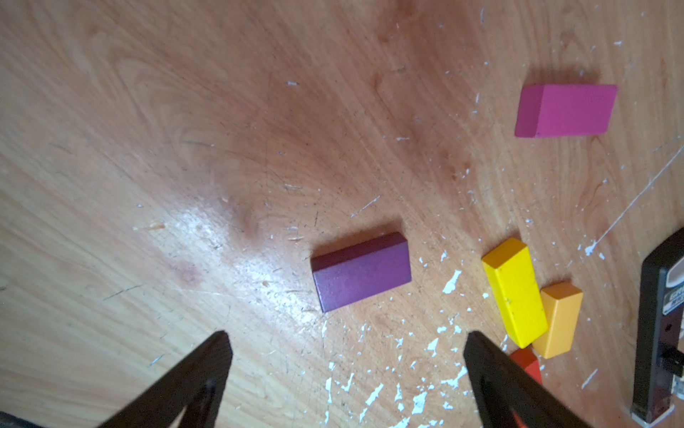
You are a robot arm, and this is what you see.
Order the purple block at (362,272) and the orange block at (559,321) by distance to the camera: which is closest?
purple block

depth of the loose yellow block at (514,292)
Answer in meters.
0.178

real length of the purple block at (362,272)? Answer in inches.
2.3

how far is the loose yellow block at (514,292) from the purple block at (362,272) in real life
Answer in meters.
0.124

